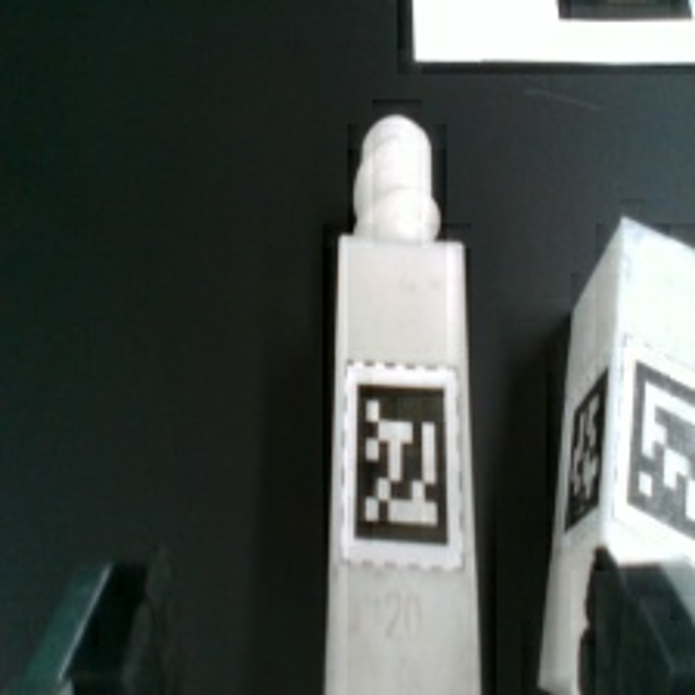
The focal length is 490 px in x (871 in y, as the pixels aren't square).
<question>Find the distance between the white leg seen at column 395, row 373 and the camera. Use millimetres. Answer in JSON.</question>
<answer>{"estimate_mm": 111}</answer>
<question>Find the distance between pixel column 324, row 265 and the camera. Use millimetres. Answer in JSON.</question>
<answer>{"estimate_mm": 152}</answer>
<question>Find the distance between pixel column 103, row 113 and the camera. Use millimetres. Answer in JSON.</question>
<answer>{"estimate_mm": 165}</answer>
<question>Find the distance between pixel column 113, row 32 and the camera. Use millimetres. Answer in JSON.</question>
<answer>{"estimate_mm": 174}</answer>
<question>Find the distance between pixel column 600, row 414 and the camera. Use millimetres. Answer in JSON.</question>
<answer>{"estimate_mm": 116}</answer>
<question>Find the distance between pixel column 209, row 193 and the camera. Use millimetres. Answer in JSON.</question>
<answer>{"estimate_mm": 158}</answer>
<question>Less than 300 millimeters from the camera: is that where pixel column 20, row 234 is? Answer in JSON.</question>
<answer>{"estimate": true}</answer>
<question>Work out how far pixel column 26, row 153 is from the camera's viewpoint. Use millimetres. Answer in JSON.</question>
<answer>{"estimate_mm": 161}</answer>
